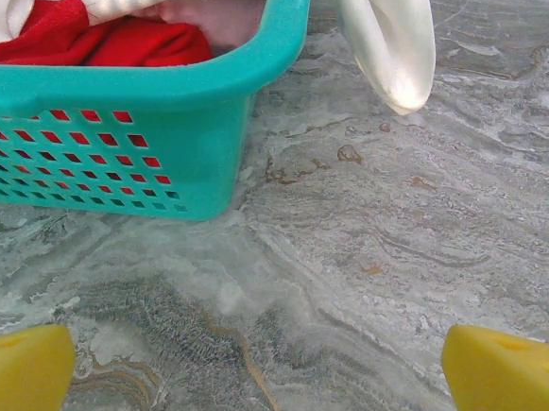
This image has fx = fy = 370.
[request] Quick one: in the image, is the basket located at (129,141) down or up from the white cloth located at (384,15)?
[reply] Down
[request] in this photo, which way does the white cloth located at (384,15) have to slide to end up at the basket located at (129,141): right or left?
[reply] Left
